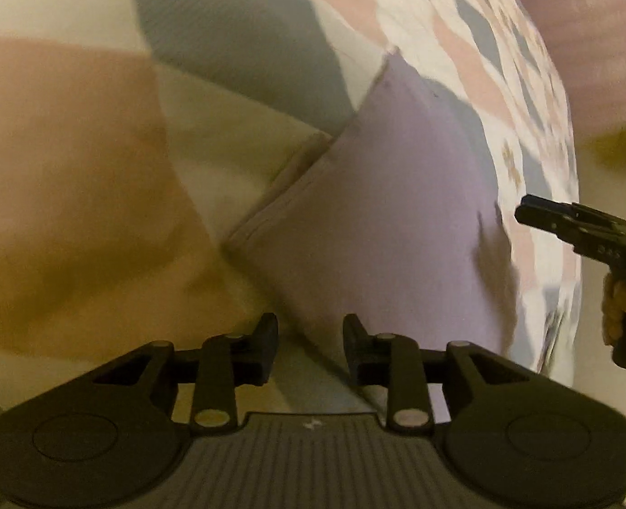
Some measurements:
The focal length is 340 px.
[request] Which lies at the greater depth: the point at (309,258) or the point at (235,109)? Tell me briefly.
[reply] Farther: the point at (309,258)
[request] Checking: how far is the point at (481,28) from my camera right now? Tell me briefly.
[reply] Estimated at 41.1 centimeters.
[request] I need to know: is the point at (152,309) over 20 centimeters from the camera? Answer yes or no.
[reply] No.
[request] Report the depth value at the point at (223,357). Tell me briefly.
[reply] 8.9 centimeters.
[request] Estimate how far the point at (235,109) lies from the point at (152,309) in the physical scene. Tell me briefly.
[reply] Roughly 9.2 centimeters.
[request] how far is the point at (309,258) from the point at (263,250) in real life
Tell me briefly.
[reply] Somewhere around 2.6 centimeters.
